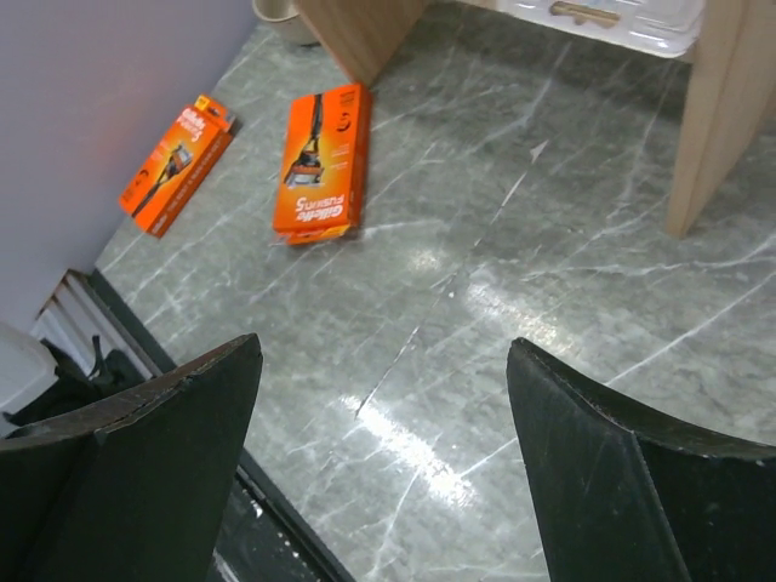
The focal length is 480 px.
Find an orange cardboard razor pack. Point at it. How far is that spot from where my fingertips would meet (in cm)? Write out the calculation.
Where the fingertips would meet: pixel (379, 347), depth ≈ 14.9 cm
Orange cardboard razor pack: pixel (198, 138), depth ≈ 65.2 cm
Forward = object depth − fingertip depth = 65.2 − 14.9 = 50.3 cm
Right of the fingertips ≈ -26.8 cm
Down from the fingertips ≈ -22.4 cm
Distance = √(forward² + right² + down²) = √(50.3² + (-26.8)² + (-22.4)²) = 61.2 cm
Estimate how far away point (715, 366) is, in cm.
34.9
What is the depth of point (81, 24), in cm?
58.6
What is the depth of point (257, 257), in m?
0.574
